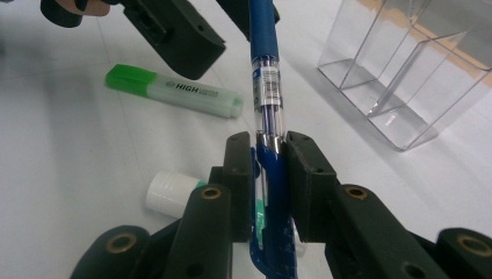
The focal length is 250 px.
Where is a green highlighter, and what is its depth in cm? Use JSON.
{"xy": [216, 101], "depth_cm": 20.8}
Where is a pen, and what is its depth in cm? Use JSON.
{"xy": [272, 249], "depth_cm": 8.4}
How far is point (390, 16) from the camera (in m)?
0.186
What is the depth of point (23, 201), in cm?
15.3
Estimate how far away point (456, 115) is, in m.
0.203
